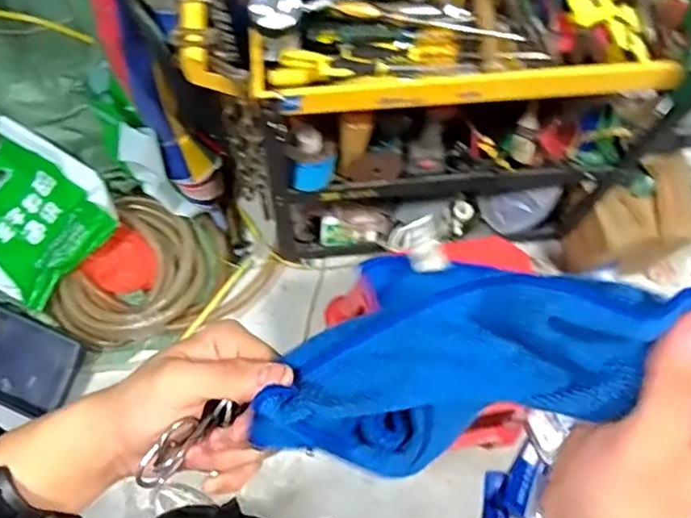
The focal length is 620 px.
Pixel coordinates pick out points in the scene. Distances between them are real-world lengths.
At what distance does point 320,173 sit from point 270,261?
1.576 ft

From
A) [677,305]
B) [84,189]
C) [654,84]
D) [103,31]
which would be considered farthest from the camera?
[84,189]

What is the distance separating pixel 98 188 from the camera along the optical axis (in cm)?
150.8

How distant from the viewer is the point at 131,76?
1.228m

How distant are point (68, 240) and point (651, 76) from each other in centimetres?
125.6

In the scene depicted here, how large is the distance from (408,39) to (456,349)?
0.791 metres

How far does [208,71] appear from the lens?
875 mm

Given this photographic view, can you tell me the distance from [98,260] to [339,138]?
2.540 feet

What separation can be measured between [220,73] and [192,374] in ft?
2.229

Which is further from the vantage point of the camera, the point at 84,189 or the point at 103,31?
the point at 84,189

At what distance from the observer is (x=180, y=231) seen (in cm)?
159.9

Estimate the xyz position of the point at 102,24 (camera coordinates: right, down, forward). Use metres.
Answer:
(-0.449, -0.433, 1.114)

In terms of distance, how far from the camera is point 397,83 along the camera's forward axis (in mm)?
914

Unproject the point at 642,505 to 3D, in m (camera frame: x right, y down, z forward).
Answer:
(0.118, 0.099, 0.260)

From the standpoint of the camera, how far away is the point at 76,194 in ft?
4.990

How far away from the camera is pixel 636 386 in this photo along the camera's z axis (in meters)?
0.268

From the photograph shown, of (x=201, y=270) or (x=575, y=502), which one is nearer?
(x=575, y=502)

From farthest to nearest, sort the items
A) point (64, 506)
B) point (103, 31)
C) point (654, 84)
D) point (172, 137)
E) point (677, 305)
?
point (172, 137)
point (103, 31)
point (654, 84)
point (64, 506)
point (677, 305)

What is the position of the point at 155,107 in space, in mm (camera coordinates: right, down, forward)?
(-408, -325, 1305)

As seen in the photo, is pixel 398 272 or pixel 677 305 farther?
pixel 398 272

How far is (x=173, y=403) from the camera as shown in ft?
1.008

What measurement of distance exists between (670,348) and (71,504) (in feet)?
1.058

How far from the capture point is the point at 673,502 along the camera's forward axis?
10.33 inches
